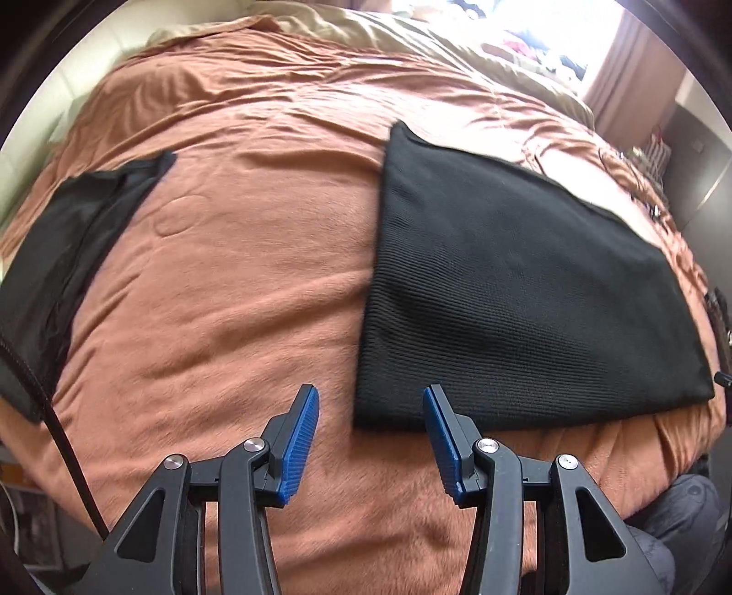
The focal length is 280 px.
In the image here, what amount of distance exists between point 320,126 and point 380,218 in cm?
21.2

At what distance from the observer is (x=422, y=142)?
28.1 centimetres

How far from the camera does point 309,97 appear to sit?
1.216 ft

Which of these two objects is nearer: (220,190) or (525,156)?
(220,190)

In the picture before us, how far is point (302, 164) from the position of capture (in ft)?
0.77

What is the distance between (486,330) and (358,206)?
0.14 m

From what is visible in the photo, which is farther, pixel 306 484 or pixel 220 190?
pixel 220 190

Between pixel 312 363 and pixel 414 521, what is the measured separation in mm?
97

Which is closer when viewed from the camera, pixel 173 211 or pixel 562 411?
pixel 562 411

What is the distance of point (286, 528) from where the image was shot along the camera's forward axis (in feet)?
0.32

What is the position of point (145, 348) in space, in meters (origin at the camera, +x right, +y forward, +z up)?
(-0.136, 0.131, -0.019)

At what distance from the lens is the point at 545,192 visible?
0.27 metres

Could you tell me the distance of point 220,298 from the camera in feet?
0.52

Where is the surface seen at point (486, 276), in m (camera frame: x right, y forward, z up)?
(0.085, 0.187, 0.029)

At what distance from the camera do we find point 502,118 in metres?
0.46

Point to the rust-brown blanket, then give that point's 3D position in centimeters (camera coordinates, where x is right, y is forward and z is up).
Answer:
(238, 283), at (-8.3, 16.5, 2.1)

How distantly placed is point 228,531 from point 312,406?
6.7 cm

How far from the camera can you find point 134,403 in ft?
0.37
